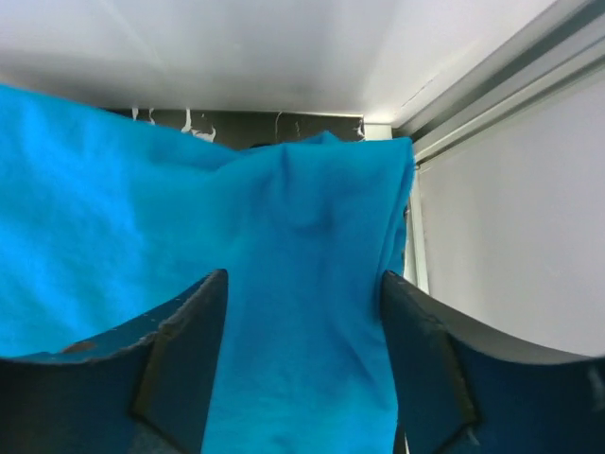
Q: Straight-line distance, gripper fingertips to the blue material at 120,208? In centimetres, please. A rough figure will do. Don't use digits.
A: eight centimetres
